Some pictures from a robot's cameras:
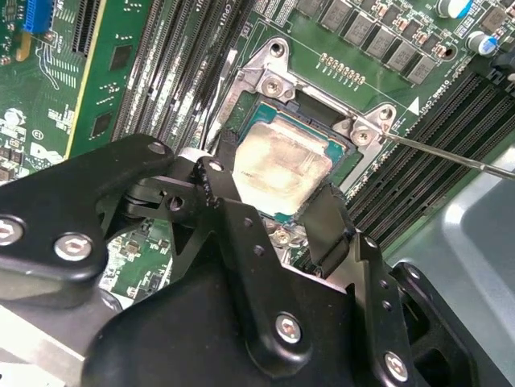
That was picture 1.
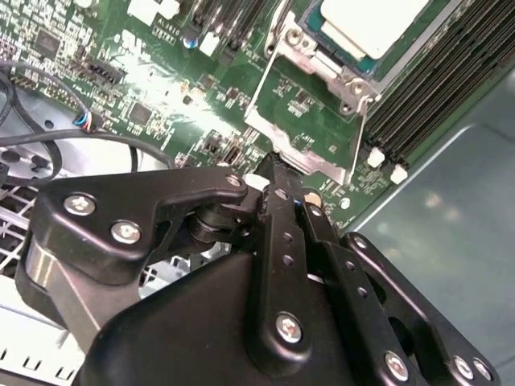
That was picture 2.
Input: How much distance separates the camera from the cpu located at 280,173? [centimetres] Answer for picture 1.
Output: approx. 15.3 cm
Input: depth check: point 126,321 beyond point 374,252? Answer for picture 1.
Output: nope
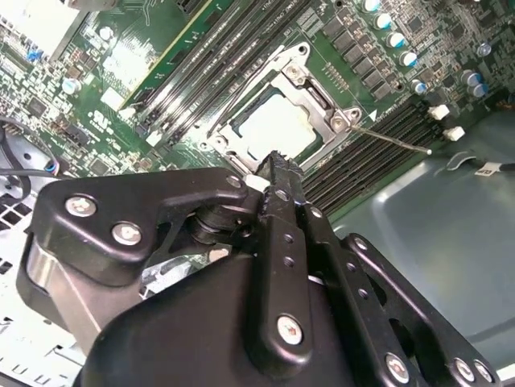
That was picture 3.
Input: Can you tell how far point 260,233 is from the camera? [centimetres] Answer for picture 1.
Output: approx. 8.5 cm
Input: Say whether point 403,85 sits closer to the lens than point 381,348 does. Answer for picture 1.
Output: nope
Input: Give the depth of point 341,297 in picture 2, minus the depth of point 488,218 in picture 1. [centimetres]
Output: -6.8 cm
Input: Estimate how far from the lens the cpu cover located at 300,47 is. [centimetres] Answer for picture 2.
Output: approx. 16.8 cm
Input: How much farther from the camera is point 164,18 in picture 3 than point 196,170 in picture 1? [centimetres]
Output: 8.0 cm
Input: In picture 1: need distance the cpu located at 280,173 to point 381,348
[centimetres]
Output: approx. 9.4 cm
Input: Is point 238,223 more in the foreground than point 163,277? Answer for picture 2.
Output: yep
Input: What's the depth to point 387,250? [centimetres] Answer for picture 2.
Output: approx. 19.8 cm
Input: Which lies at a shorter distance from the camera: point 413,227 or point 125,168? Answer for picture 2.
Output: point 413,227
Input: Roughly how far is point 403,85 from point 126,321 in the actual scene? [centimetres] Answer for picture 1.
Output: approx. 13.4 cm
